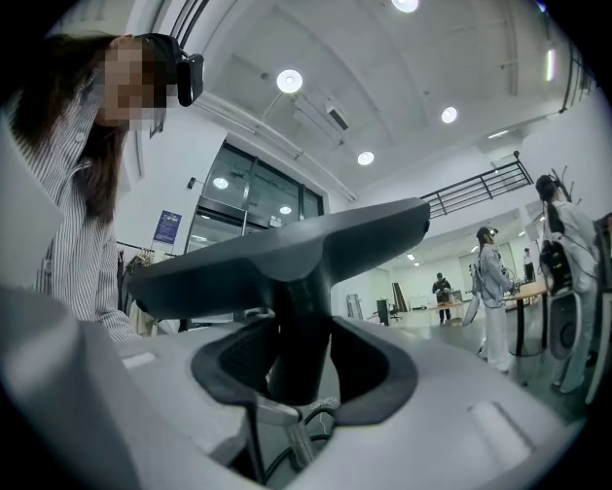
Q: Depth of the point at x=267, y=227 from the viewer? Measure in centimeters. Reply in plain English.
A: Relative to the camera, the point at x=267, y=227 sits at a depth of 319 cm.
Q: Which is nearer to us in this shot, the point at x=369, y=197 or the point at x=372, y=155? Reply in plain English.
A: Of the point at x=369, y=197 and the point at x=372, y=155, the camera is closer to the point at x=372, y=155.
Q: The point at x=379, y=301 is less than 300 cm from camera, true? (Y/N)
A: N
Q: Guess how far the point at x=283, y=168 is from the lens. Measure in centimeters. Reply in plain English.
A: The point at x=283, y=168 sits 398 cm from the camera.
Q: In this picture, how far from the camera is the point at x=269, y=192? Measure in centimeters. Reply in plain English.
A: From where the picture was taken, the point at x=269, y=192 is about 374 cm away.
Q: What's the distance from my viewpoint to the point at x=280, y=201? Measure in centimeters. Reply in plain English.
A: The point at x=280, y=201 lies at roughly 397 cm from the camera.
